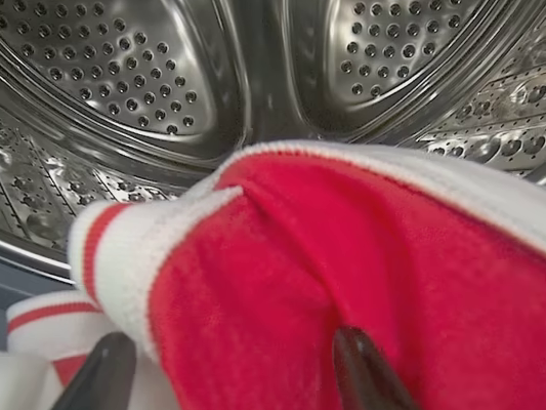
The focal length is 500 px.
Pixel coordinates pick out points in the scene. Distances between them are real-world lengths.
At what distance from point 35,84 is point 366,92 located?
0.914ft

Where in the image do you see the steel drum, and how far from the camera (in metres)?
[86,33], 0.415 metres

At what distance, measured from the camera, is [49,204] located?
0.362m

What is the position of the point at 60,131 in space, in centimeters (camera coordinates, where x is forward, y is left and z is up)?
(42.6, 17.8, 6.1)

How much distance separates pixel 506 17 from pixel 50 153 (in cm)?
37.9

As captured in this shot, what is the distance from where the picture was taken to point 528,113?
364mm

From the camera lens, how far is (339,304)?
10.7cm

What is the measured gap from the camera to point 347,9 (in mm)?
426

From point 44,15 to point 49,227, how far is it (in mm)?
173

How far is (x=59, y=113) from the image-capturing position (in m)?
0.438

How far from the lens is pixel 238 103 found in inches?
17.52

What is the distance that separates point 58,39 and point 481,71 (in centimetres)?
34.0

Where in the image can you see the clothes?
(269,248)

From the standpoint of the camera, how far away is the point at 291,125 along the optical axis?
45.4 cm

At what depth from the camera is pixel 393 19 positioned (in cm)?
43.7

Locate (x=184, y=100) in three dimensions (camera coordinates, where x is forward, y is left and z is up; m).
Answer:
(0.445, 0.075, 0.088)
